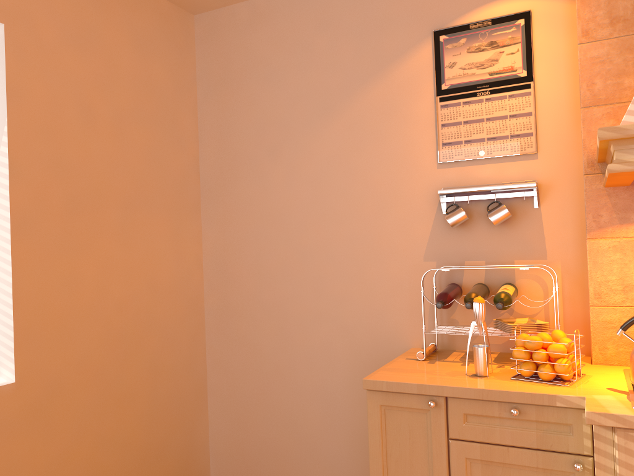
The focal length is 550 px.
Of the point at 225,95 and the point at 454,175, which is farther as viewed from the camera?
the point at 225,95

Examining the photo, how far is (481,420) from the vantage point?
1.84 meters

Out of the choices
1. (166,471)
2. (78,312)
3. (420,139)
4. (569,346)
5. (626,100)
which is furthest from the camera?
(166,471)

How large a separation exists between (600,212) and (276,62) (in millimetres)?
1723

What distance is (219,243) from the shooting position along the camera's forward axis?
3.04 meters

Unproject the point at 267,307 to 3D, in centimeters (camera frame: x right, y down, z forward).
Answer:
(-26, 37, 291)

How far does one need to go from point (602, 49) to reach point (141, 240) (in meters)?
2.15

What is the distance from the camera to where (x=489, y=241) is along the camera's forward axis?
7.87 feet

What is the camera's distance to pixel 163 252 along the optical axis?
9.23 ft

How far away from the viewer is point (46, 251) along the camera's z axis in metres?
2.21

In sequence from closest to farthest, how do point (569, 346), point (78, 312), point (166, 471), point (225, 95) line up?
point (569, 346), point (78, 312), point (166, 471), point (225, 95)

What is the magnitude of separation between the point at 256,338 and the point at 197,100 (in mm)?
1368

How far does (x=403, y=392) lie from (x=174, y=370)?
140 centimetres

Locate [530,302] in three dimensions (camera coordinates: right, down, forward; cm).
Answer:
(91, 27, 232)

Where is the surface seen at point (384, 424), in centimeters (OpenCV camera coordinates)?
(24, 68, 199)

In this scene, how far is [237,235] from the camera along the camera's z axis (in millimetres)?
2990

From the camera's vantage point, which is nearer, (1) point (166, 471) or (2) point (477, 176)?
(2) point (477, 176)

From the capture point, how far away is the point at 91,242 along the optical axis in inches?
95.0

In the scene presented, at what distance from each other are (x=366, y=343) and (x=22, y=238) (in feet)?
5.13

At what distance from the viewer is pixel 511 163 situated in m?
2.36

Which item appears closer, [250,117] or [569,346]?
[569,346]

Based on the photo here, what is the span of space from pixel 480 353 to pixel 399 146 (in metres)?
1.06

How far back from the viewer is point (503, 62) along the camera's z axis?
2.36 meters
